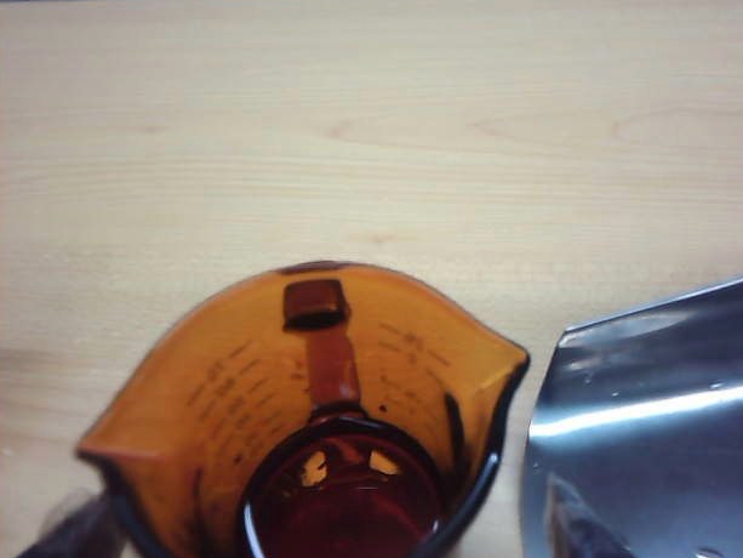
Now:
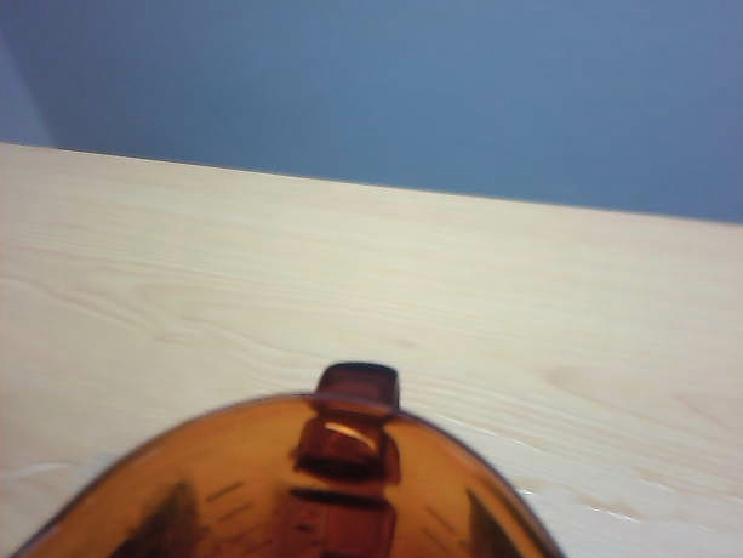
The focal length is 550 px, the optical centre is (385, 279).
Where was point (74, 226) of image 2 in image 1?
out of view
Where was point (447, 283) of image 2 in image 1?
[210, 68]
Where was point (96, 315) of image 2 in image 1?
out of view
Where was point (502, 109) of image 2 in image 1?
out of view
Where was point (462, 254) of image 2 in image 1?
[231, 41]
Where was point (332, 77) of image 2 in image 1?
out of view
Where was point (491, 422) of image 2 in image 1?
[254, 184]
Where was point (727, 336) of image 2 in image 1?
[526, 70]
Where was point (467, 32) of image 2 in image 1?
out of view
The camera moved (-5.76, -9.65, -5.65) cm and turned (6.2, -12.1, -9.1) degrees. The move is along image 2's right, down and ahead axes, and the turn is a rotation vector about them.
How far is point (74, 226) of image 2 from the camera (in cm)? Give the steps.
In image 1: out of view, so can't triangulate
Depth by eye ≈ 49.9 cm
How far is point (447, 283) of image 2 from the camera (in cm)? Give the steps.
In image 1: (210, 68)
Lens distortion: small
Corrected for the turn = (210, 68) rotated by (-6.2, 12.1, 9.1) degrees = (363, 126)
Shift in y = 126 - 283 = -157 px
Pixels from centre = 126 - 279 = -153 px
Depth = (focal length * move down - pixels from centre * move ahead) / shift = (550 * (-9.65) - (-153) * (-5.65)) / (-157) = (-5307.5 - 864.45) / (-157) = -6171.95 / (-157) = 39.3 cm
